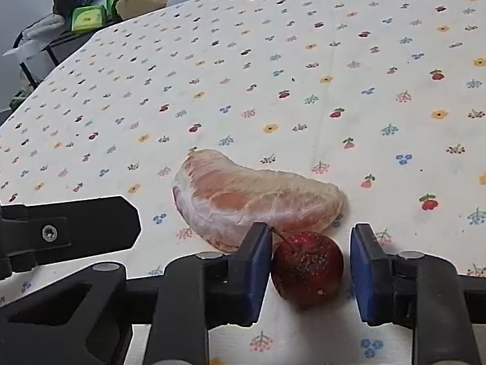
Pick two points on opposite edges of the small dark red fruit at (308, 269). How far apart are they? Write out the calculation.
Actual span ≈ 2.7 cm
Edge pixels: (308, 231), (308, 309)
Span in pixels = 309 - 231 = 78 px
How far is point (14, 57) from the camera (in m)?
1.799
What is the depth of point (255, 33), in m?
0.367
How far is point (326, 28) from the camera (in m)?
0.337
